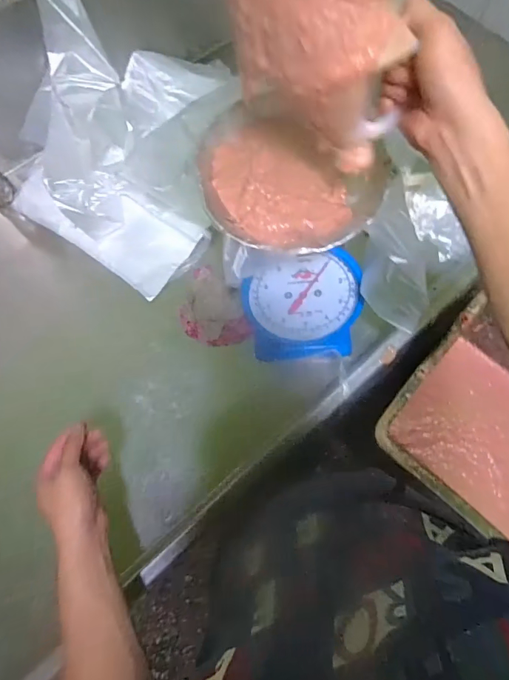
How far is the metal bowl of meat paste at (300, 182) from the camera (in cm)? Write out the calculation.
Edge pixels: (197, 157), (377, 211)
True span ≈ 24.8 cm
Span in pixels = √((377 − 197)² + (211 − 157)²) = 188 px
Focal length ≈ 430 px
Distance from the camera = focal length × true span ÷ span in pixels = 430 × 24.8 ÷ 188 = 56.7 cm
